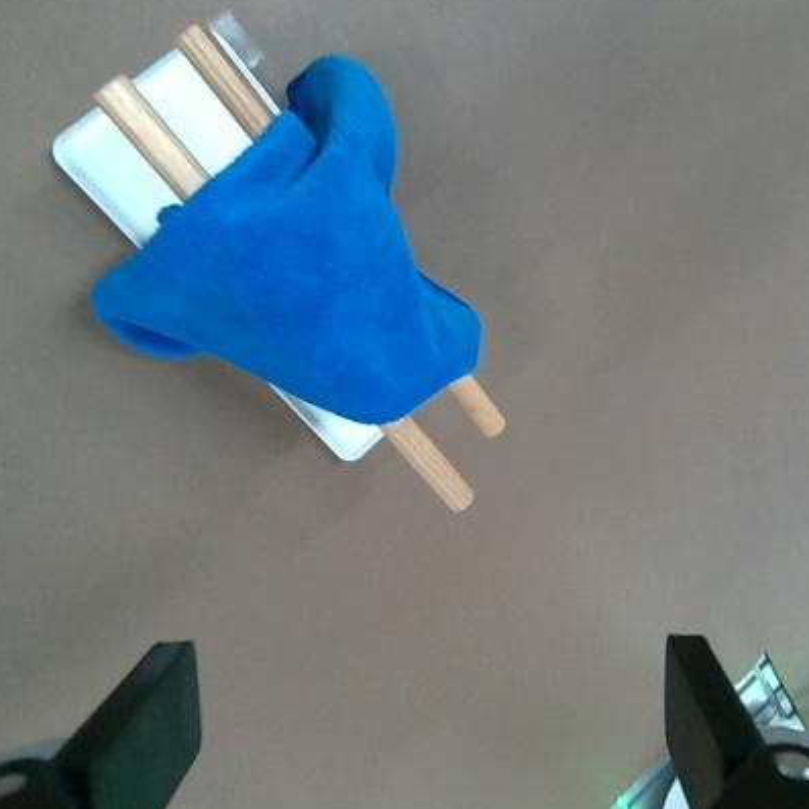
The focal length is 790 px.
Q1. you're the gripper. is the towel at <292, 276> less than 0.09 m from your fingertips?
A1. no

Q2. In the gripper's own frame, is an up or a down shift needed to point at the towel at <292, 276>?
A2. up

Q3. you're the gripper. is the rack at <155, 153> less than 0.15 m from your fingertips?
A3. no

